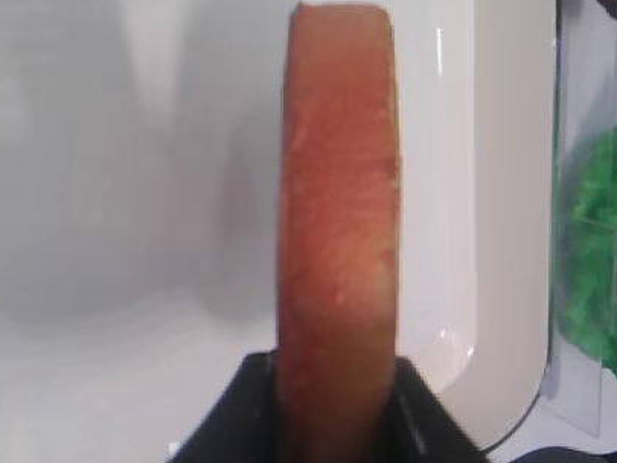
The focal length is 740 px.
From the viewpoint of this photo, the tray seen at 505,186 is 23.1 centimetres away.
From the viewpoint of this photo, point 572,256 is 25.9 centimetres away.
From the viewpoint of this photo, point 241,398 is 10.1 centimetres away.
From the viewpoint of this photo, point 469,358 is 25.8 centimetres away.
